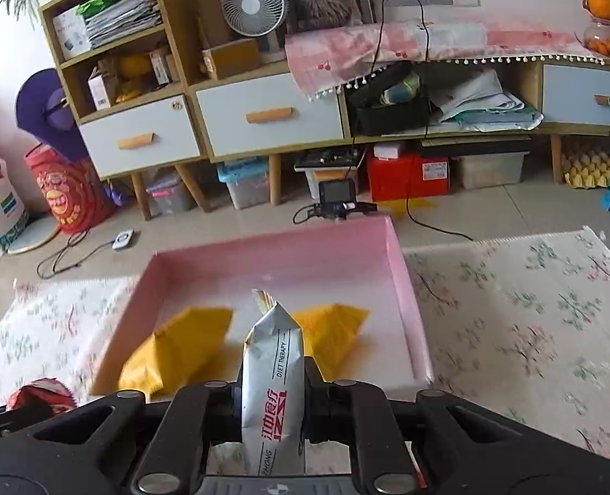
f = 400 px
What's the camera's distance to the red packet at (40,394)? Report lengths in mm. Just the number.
183

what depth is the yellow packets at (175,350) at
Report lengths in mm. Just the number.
278

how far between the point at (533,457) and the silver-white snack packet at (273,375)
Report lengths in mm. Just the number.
62

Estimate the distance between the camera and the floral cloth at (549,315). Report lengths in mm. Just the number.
308

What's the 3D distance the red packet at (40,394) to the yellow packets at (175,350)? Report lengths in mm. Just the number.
111

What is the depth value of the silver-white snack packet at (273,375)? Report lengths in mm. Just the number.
94

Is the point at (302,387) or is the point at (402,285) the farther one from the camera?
point at (402,285)

